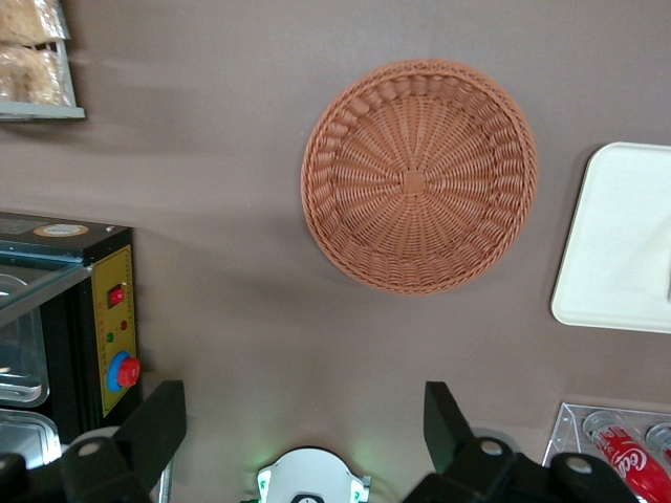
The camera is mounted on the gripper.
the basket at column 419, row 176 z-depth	54 centimeters
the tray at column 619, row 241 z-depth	57 centimeters
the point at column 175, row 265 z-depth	61 centimeters
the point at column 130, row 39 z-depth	52 centimeters
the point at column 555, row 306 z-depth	60 centimeters
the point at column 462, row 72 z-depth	46 centimeters
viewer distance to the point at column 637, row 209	56 centimeters
